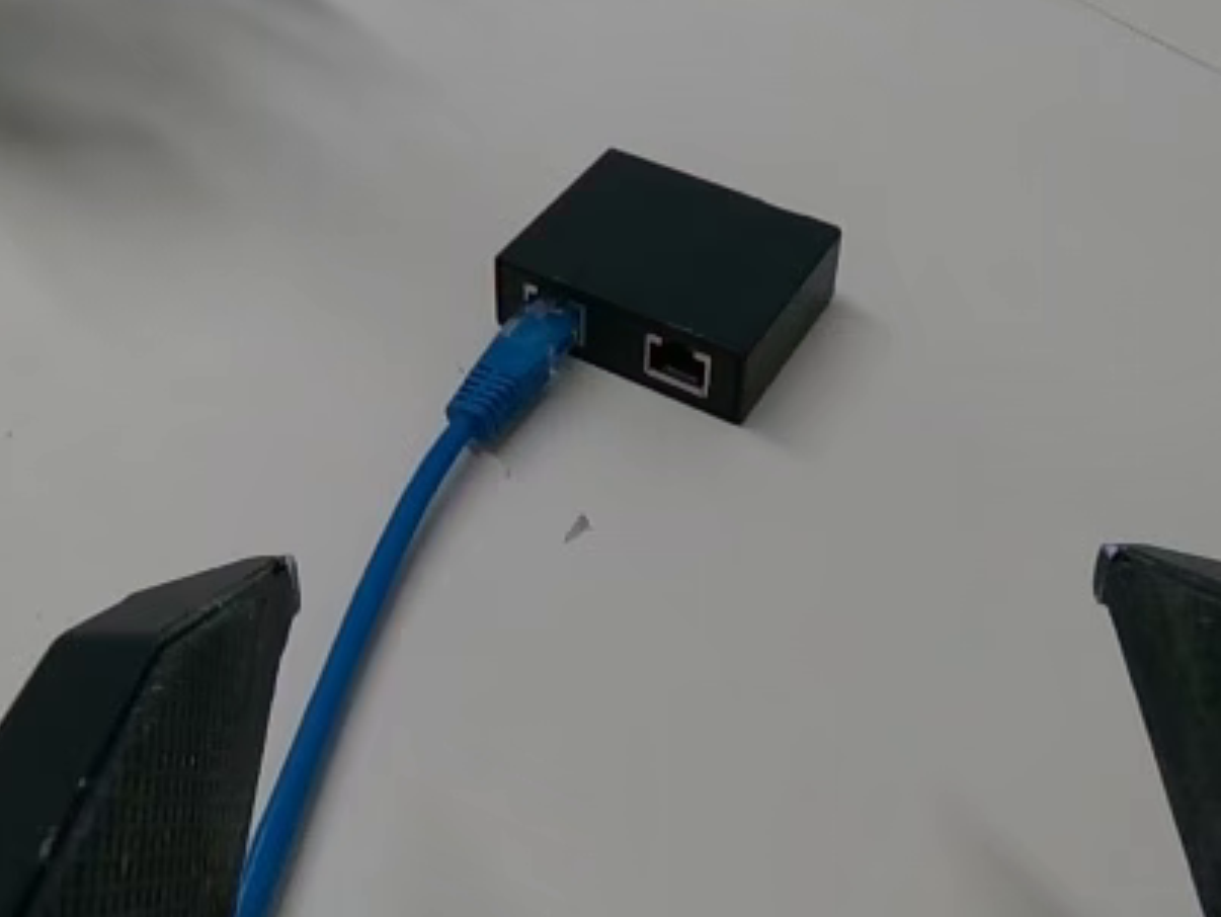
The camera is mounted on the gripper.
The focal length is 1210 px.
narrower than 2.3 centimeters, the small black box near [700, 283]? No.
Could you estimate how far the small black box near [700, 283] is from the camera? 216 millimeters.
